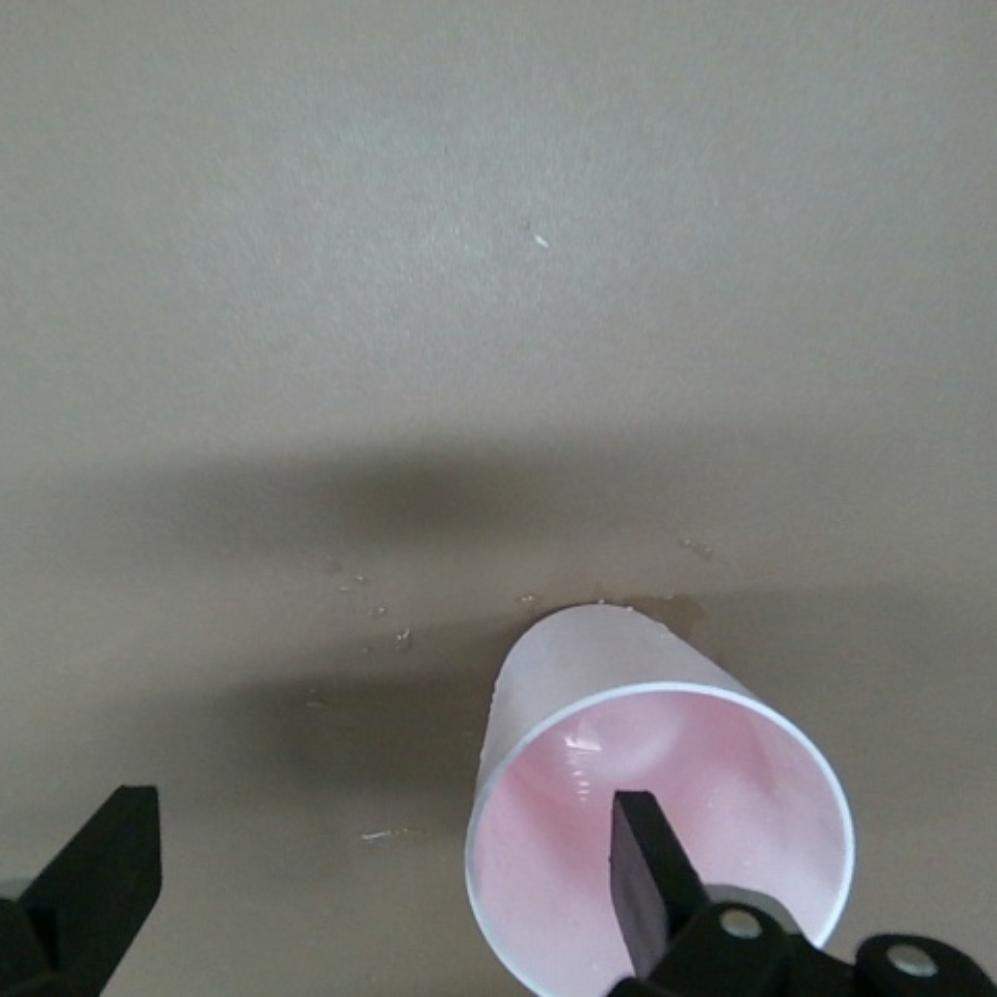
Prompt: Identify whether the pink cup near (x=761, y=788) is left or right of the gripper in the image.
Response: Right

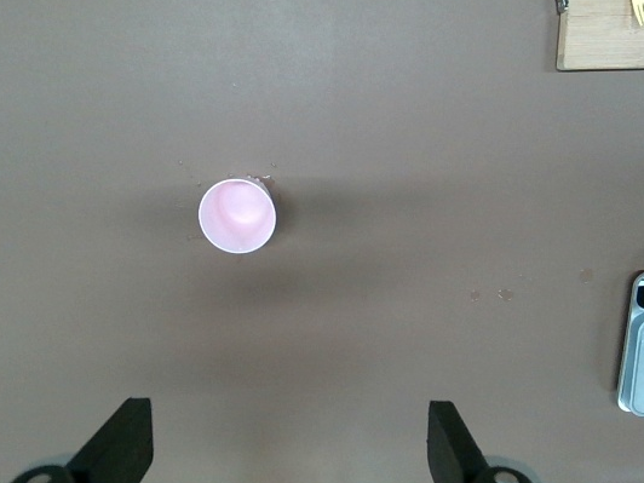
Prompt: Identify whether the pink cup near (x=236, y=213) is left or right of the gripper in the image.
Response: Left

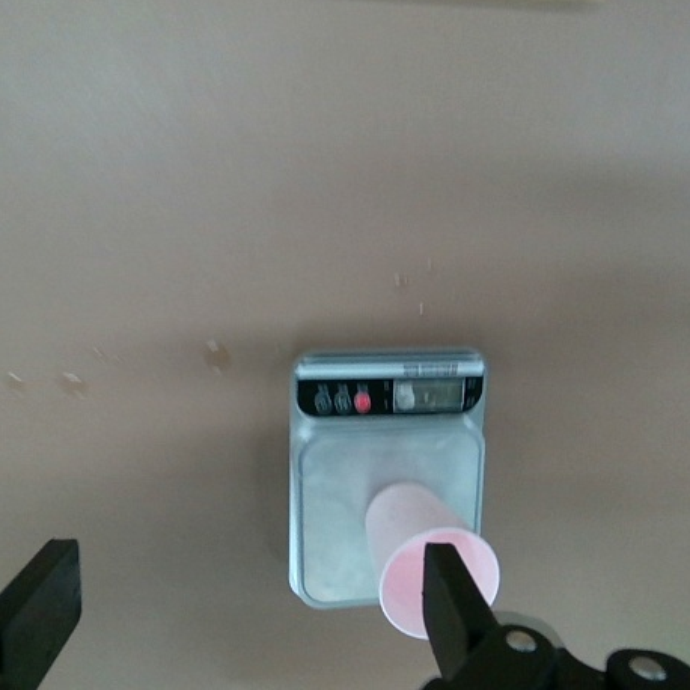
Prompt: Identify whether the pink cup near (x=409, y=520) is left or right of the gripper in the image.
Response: Right

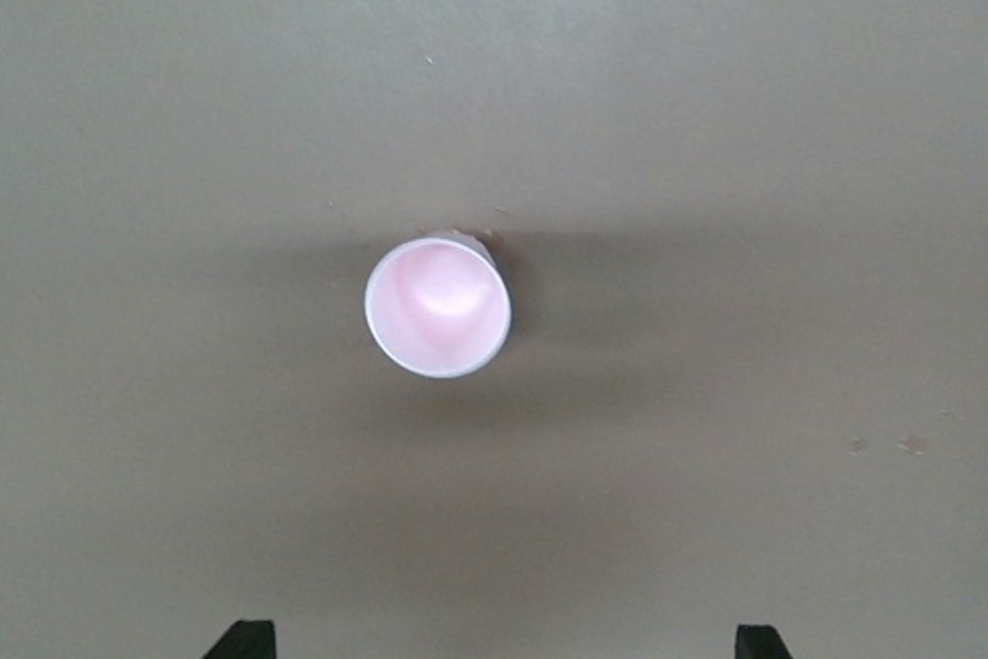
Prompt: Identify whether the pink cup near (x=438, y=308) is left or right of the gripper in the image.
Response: Left

